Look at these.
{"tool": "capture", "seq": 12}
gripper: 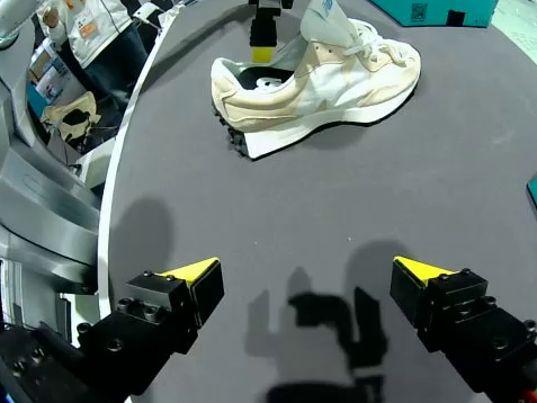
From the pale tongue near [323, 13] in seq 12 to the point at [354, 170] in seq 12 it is 175 mm.
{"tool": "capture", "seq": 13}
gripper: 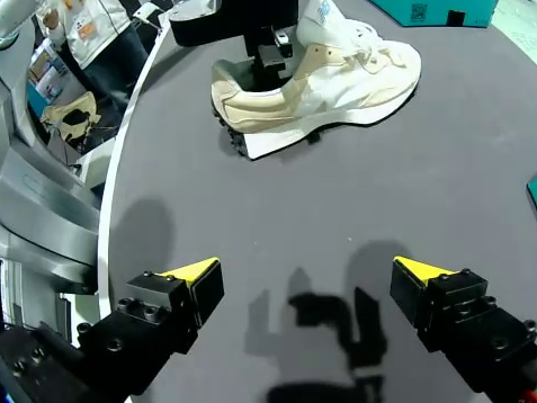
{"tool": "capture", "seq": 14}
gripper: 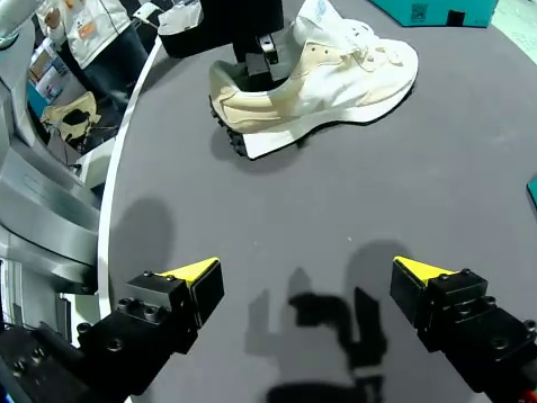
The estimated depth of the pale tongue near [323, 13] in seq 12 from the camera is 168 mm.
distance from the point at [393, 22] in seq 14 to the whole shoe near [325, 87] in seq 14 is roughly 365 mm
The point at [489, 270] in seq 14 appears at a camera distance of 166 mm.
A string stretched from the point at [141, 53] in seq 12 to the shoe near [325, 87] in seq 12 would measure 1287 mm.
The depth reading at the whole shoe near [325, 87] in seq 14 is 222 mm.
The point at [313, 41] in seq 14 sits 193 mm from the camera.
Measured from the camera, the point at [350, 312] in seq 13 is 204 mm away.
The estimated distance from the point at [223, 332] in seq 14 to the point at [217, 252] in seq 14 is 92 mm.
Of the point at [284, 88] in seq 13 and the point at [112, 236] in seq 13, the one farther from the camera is the point at [112, 236] in seq 13.
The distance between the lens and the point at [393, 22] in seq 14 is 356 mm.
